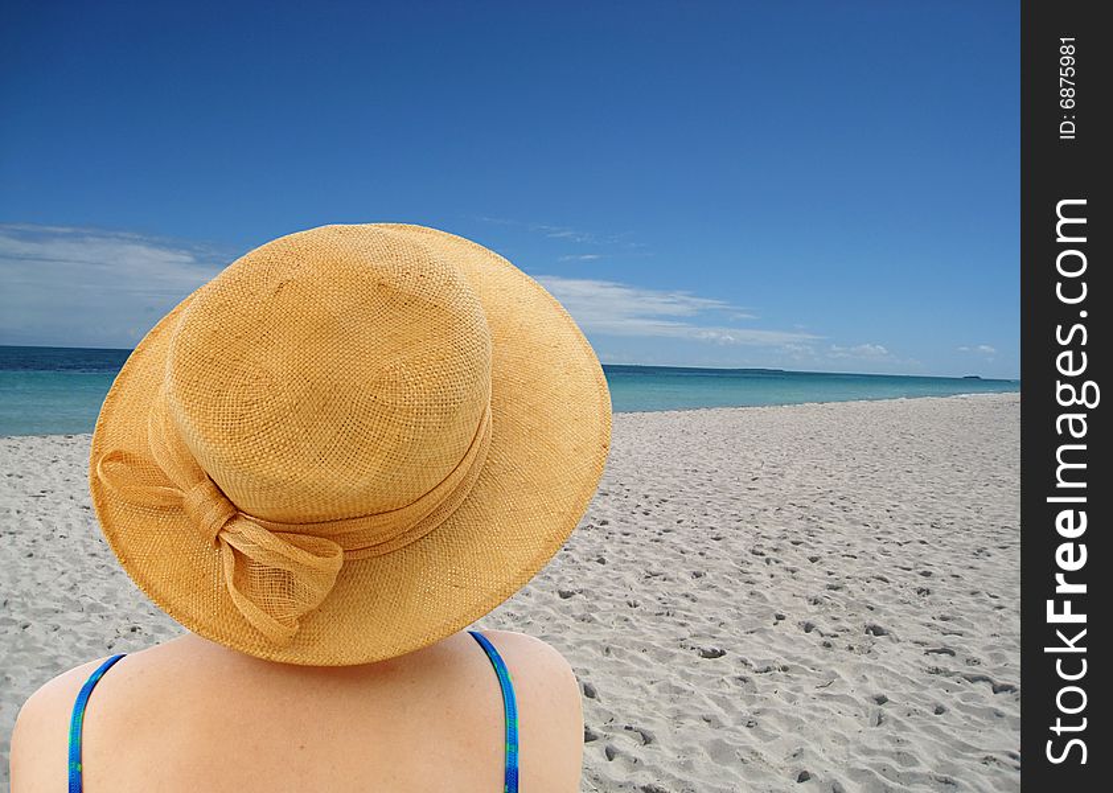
narrower than 13 cm, the hat crown?
Nope.
narrower than 50 cm, the wide hat brim?
Yep.
narrower than 20 cm, the straw hat?
Nope.
